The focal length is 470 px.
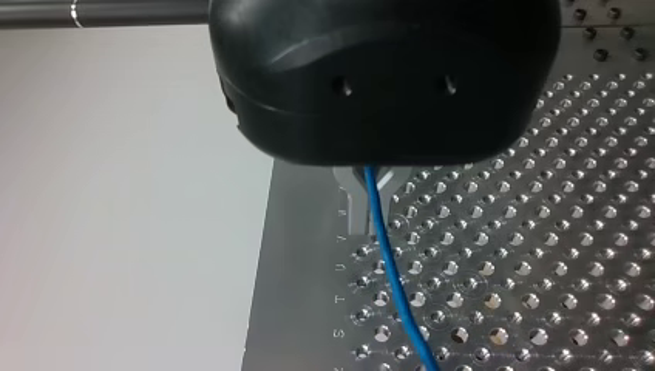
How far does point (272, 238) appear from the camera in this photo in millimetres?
290

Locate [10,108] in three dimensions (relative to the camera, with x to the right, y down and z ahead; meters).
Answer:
(-0.296, -0.084, 0.431)

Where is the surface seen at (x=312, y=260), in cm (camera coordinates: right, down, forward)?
(-1.2, 3.6, 27.8)

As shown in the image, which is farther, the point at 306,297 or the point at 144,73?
the point at 144,73

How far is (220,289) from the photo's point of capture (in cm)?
29.3

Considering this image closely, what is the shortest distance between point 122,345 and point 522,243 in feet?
0.795

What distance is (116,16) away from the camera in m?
0.526

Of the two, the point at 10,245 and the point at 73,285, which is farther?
the point at 10,245

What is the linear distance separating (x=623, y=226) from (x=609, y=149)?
0.211ft

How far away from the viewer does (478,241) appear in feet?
0.919

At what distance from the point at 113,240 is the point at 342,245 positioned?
0.532ft

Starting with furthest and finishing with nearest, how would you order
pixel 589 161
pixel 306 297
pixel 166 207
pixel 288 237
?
pixel 166 207 > pixel 589 161 > pixel 288 237 > pixel 306 297

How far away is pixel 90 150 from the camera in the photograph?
38.7cm

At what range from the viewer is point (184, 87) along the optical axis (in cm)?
43.5

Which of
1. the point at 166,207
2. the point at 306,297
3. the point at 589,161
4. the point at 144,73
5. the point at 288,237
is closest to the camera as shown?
the point at 306,297

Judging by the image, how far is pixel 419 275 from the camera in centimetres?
26.8

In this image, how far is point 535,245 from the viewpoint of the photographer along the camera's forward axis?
277mm

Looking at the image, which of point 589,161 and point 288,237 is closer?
point 288,237

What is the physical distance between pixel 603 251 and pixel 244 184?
0.781ft

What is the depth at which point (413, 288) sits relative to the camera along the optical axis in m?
0.263

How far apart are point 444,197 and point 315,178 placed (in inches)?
3.36

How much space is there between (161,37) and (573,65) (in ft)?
1.295

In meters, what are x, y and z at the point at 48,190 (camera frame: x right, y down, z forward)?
(-0.217, -0.007, 0.360)
